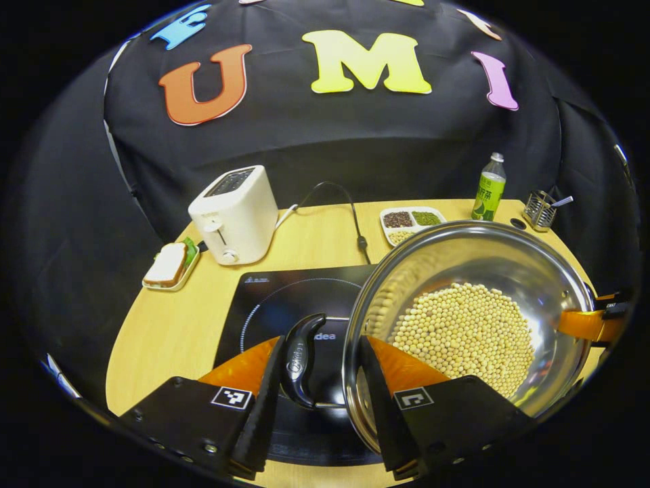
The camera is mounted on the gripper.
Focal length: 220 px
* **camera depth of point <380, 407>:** 2.4 inches
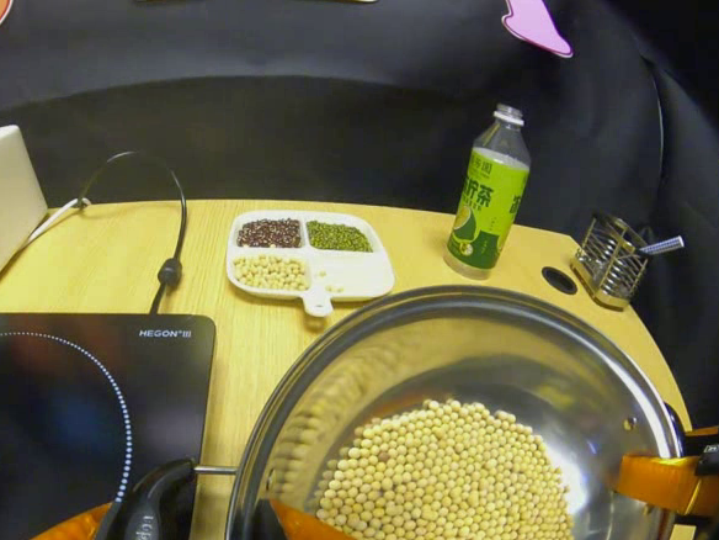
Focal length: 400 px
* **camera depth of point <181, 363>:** 7.6 inches
